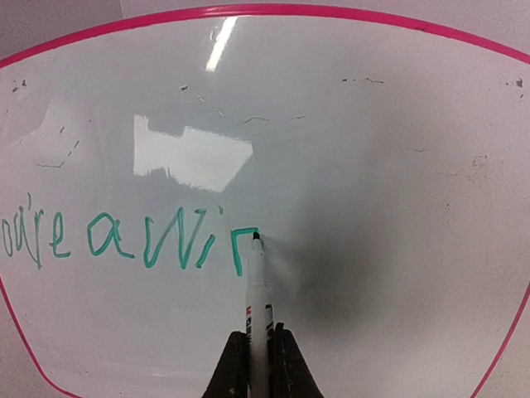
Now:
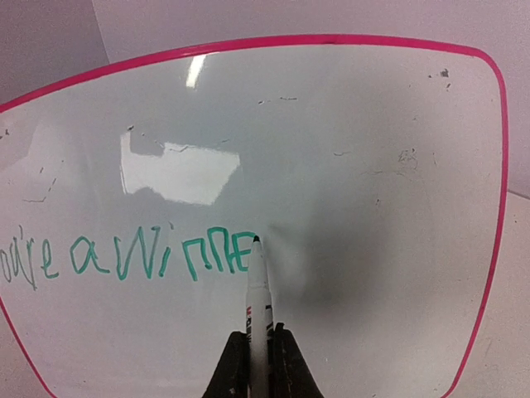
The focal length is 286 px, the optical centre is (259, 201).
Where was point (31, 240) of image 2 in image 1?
[40, 211]
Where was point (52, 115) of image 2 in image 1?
[82, 67]
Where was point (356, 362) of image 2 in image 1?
[390, 372]
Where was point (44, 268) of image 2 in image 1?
[53, 245]
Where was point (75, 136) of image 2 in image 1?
[109, 93]
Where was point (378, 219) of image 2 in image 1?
[444, 225]
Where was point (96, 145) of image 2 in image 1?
[134, 106]
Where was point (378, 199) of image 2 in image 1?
[448, 203]
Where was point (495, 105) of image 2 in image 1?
out of view
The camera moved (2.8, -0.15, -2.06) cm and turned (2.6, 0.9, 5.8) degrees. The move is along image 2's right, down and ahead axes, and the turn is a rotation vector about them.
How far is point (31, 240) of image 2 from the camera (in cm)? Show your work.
Match in image 1: (40, 211)
Lens distortion: too large to triangulate
Estimated depth ≈ 16.0 cm
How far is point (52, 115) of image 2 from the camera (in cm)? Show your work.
Match in image 1: (82, 67)
Lens distortion: too large to triangulate
Estimated depth ≈ 13.9 cm
